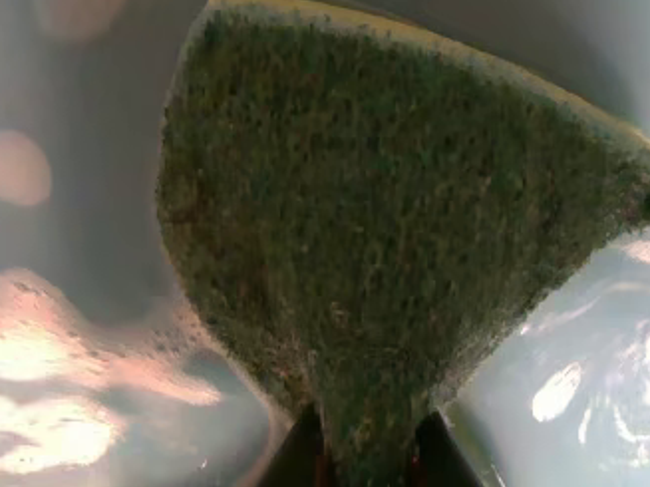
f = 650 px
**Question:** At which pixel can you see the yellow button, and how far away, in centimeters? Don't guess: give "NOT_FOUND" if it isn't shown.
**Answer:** NOT_FOUND

**Question:** What's the distance between the point at (x=348, y=247) and the green sponge at (x=384, y=227)? Tell me briefly. Don't guess: give "NOT_FOUND" if it isn't shown.
**Answer:** ~0.5 centimeters

